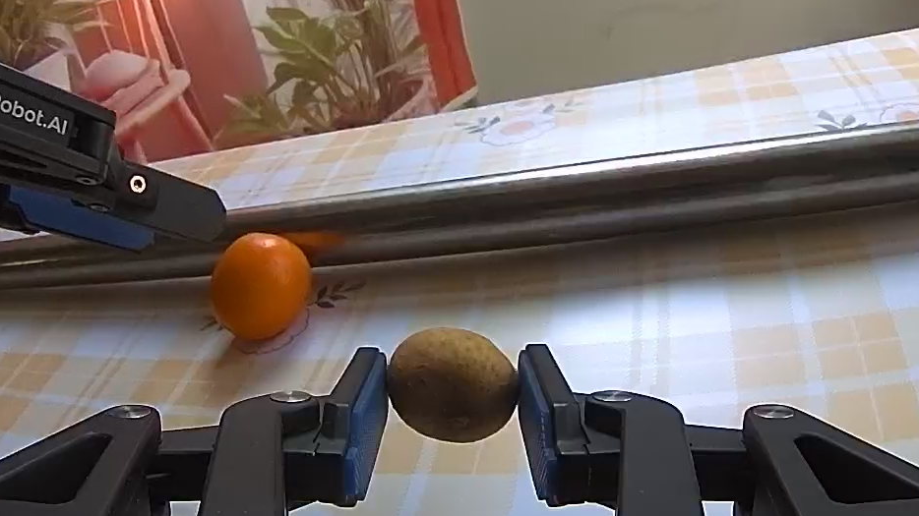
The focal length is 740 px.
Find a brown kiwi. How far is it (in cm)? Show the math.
Position in the image: (453, 382)
Opposite edges: (453, 327), (453, 442)
Span in the image = 442 − 327 = 115 px
Real span ≈ 2.2 cm
Depth = focal length × real span ÷ span in the image = 740 × 2.2 ÷ 115 = 14.2 cm
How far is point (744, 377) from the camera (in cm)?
18.1
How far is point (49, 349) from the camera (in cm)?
29.3
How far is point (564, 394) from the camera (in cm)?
10.7
